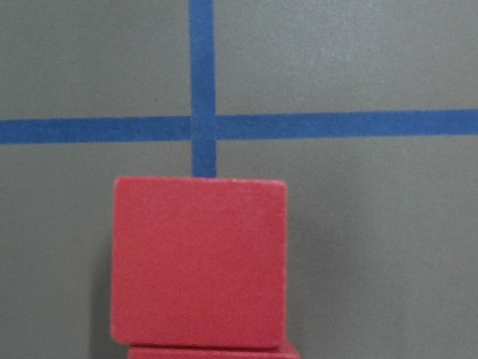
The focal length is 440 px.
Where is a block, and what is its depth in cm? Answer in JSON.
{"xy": [198, 275], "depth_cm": 13.0}
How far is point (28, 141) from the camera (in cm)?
18.3
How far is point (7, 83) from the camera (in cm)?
18.4
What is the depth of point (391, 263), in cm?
17.4
